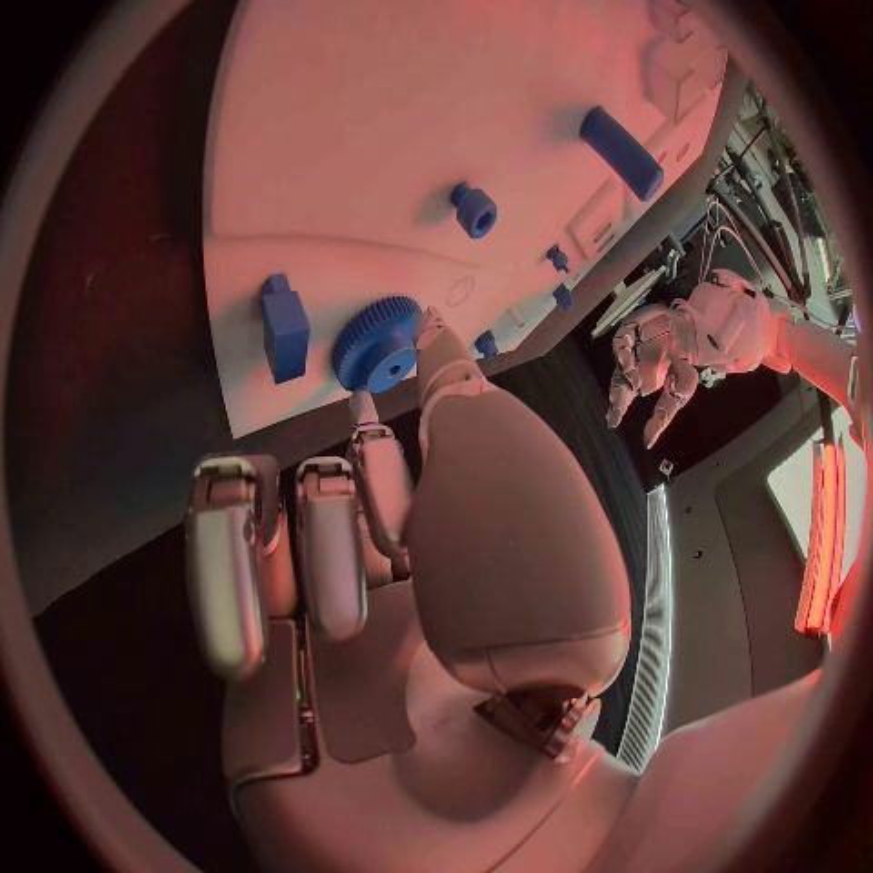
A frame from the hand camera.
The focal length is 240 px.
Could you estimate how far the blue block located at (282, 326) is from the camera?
6.4 centimetres
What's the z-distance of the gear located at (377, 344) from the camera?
12.4 centimetres
